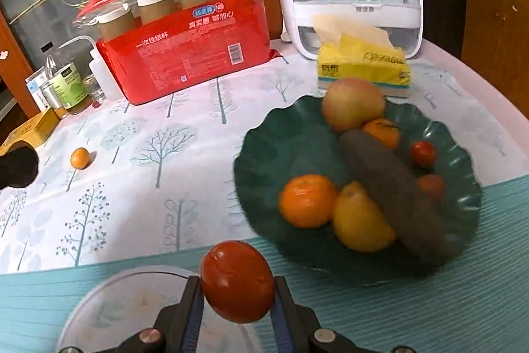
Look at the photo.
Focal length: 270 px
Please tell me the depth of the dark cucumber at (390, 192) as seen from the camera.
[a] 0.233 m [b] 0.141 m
b
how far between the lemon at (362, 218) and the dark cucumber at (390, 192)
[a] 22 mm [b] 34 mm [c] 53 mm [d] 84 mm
b
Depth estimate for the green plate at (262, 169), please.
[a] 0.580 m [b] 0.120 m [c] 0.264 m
c
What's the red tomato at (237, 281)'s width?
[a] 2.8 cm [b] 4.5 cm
a
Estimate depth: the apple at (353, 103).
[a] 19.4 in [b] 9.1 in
b
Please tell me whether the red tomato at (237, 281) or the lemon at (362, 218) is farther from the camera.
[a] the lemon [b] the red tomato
a
